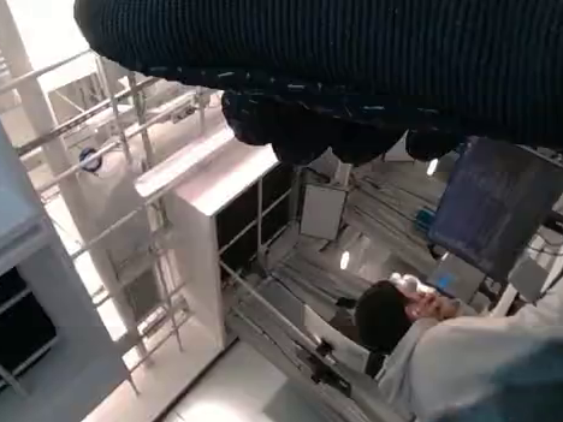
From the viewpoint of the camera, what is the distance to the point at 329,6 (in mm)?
66

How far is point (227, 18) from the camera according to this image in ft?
0.241

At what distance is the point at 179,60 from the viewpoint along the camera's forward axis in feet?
0.268

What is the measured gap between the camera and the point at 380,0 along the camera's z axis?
63 millimetres

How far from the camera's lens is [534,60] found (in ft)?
0.186

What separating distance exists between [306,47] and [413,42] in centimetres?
1.5

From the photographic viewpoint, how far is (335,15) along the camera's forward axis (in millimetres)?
66

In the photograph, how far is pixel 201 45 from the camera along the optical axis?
0.078 metres

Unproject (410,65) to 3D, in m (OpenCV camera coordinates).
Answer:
(0.017, -0.020, 0.064)

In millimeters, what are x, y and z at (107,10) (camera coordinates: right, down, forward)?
(-30, -34, 83)

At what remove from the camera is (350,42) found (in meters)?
0.066

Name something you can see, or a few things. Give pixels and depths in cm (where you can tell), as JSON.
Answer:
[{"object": "knitted glove", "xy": [422, 30], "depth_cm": 6.2}, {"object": "person", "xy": [484, 344]}]
